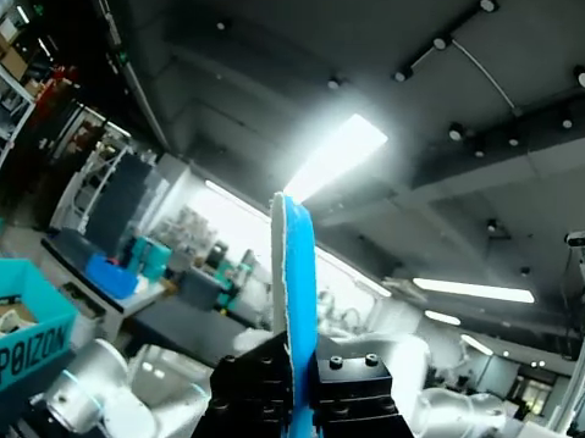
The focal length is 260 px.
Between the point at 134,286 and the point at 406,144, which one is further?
the point at 406,144

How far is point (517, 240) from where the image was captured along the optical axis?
2.524m

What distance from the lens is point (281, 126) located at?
11.559ft

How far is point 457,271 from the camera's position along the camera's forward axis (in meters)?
3.876

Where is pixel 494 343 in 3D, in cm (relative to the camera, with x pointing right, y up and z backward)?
(536.4, -316.7, -469.0)

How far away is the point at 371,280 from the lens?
209.15 inches

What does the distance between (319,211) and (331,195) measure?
654 mm

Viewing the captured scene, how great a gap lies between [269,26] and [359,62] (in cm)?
103.4

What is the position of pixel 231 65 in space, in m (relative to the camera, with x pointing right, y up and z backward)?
(-0.814, 2.061, -2.935)

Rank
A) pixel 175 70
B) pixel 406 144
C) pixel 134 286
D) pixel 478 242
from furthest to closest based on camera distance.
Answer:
pixel 175 70
pixel 478 242
pixel 406 144
pixel 134 286

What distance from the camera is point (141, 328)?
1183 millimetres

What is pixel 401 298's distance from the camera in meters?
5.562

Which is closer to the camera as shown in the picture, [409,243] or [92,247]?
[92,247]

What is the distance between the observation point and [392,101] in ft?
7.278

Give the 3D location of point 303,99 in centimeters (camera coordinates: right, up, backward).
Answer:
(12.3, 144.7, -288.1)

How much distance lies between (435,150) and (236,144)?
3.475 meters

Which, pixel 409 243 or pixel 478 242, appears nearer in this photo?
pixel 478 242

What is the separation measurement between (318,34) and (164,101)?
354.0cm

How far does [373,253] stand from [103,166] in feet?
19.261

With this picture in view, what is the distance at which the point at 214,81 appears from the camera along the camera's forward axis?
3379 mm

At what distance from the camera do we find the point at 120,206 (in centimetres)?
173.4

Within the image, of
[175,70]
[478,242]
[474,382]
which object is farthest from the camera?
[474,382]

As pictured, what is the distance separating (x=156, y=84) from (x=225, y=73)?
5.624 feet
